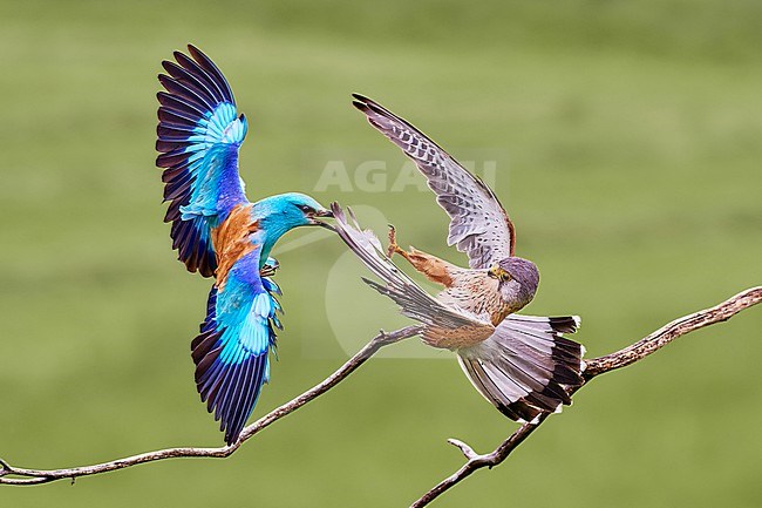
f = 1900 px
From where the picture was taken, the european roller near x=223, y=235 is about 6.6 ft away.
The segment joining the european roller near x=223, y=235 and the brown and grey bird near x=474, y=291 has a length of 0.9 ft.
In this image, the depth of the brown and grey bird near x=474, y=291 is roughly 6.5 ft.
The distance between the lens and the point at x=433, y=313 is 6.3 ft.
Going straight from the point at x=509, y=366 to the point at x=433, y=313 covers 0.4 ft.
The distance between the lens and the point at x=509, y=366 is 6.5 ft.
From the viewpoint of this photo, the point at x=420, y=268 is 6.6 ft away.
